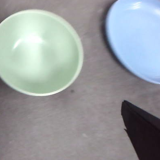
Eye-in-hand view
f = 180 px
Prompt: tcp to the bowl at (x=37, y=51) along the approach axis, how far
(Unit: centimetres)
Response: 21.9 centimetres.

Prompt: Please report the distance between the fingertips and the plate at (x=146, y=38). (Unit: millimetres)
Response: 344 millimetres.

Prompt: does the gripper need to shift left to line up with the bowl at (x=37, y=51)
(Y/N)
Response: Y.

